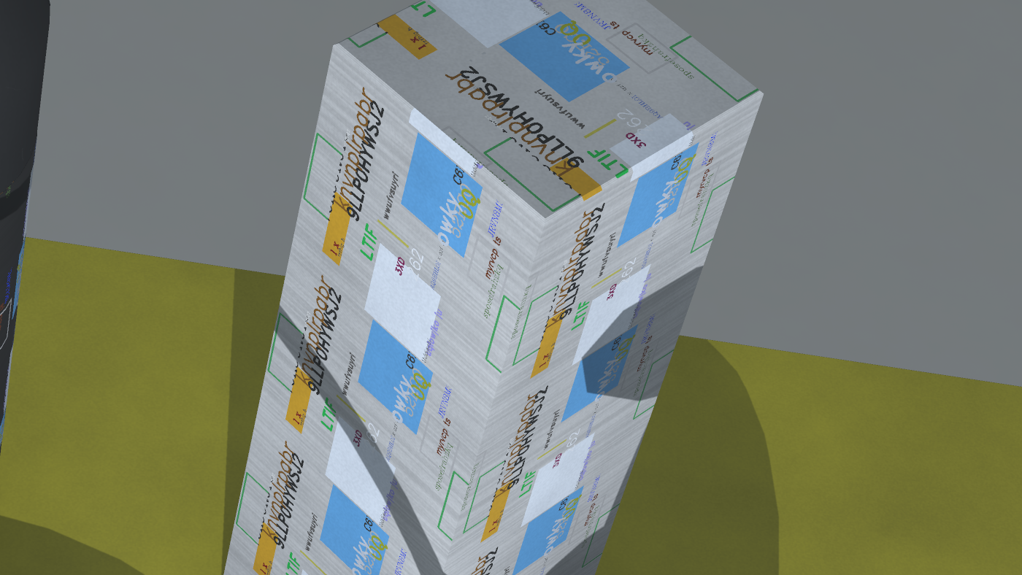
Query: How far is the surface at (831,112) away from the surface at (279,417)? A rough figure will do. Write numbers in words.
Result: One thousand three hundred thirty-five millimetres.
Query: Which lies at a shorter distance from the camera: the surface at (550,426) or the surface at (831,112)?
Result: The surface at (550,426).
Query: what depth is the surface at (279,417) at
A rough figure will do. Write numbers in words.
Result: Seven hundred fifty-two millimetres.
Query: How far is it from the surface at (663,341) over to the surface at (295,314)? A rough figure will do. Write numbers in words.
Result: Ninety-one millimetres.
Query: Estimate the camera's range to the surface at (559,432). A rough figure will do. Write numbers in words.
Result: Seven hundred twenty-seven millimetres.
